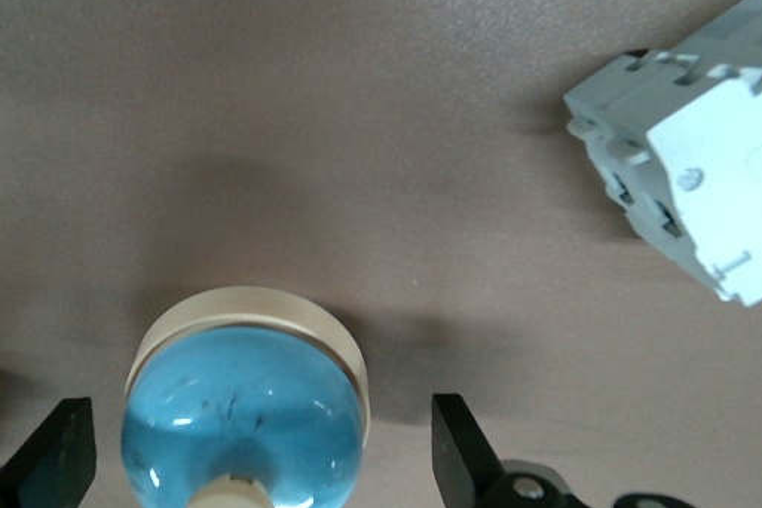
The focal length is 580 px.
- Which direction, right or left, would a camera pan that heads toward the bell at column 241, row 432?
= left
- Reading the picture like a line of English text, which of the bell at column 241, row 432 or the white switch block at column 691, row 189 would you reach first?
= the bell
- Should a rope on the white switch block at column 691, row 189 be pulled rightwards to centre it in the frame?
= no
